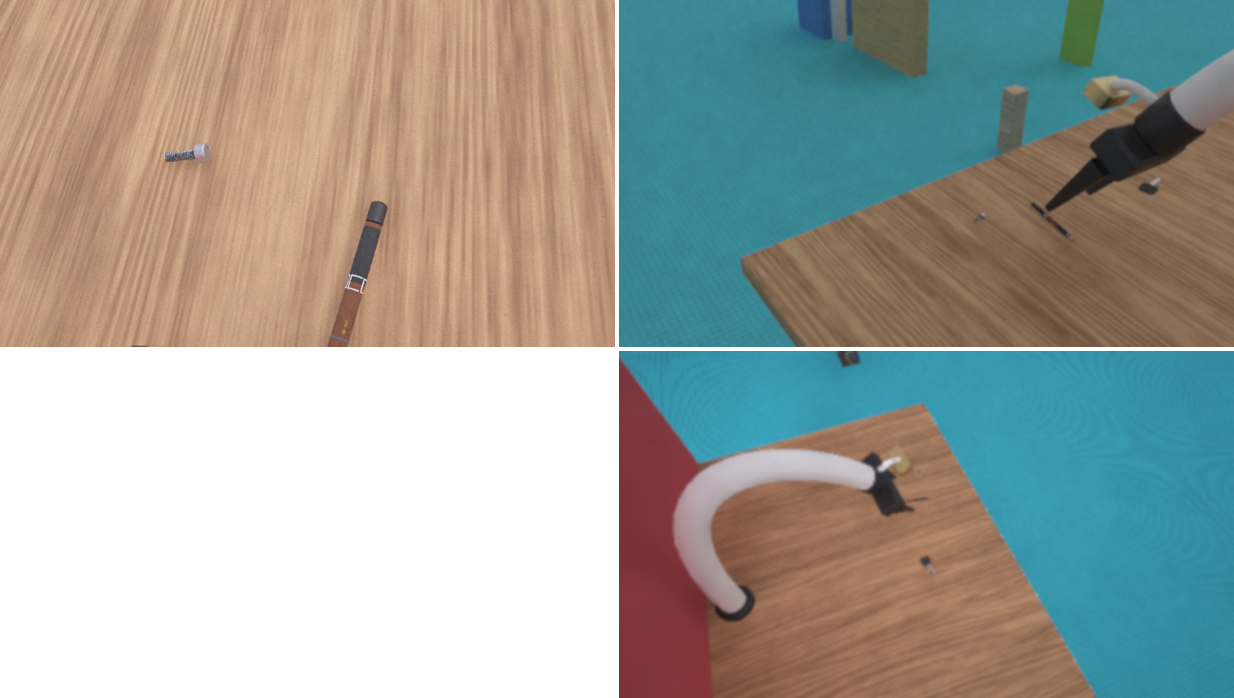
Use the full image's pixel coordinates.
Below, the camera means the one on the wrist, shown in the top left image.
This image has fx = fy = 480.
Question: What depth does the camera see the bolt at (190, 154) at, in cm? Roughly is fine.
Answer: 23 cm

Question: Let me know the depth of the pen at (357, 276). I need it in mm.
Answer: 191 mm

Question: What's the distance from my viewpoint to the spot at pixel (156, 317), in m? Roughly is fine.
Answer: 0.21 m

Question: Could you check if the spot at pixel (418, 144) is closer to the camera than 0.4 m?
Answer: yes

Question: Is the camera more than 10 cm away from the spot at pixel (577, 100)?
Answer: yes

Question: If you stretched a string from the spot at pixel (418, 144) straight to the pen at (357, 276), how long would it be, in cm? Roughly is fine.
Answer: 7 cm

